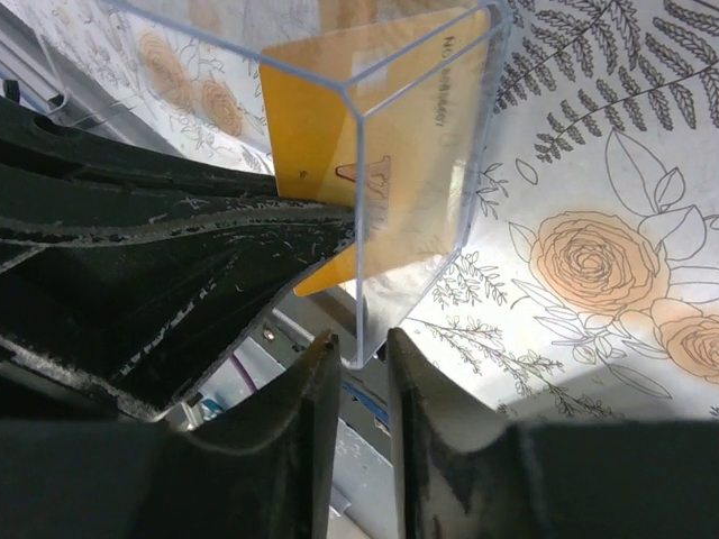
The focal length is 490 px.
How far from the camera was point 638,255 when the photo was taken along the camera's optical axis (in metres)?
0.137

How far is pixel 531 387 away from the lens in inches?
8.08

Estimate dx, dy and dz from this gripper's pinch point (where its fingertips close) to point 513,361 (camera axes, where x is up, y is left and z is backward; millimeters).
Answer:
(-18, -64, -53)

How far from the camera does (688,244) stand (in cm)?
12.5

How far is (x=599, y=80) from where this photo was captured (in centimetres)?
11.6

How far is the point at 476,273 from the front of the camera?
0.606 ft

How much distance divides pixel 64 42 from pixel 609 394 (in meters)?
0.355

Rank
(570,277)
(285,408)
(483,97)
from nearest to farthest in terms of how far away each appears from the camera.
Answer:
(285,408)
(483,97)
(570,277)

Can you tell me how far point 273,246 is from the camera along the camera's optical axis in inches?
5.24

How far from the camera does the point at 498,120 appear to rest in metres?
0.141

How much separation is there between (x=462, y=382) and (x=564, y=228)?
7.5cm

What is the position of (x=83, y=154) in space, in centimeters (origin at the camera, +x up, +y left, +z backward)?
(2.6, 6.2, -10.9)

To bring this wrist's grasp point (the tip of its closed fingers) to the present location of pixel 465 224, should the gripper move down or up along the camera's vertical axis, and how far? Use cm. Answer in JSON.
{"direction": "up", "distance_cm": 3.6}

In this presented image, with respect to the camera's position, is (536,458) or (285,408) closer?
(536,458)

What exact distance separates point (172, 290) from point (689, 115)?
12.9 cm

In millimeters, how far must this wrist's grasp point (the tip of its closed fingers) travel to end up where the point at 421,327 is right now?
90

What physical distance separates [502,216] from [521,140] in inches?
1.12

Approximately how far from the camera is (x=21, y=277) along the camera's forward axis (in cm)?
10.2

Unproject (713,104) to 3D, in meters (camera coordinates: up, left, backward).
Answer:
(0.036, -0.077, -0.104)

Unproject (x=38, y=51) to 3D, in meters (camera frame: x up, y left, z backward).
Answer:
(0.151, 0.222, -0.337)

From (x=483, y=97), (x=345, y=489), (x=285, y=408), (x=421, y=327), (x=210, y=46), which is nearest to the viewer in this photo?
(x=285, y=408)

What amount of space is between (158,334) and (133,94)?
217 mm

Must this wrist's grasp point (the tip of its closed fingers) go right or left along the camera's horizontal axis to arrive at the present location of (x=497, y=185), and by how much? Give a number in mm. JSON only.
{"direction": "right", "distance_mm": 43}

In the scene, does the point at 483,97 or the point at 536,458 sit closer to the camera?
the point at 536,458

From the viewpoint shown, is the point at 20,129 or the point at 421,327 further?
the point at 421,327

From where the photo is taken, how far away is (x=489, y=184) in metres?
0.156

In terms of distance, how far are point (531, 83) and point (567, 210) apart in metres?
0.039
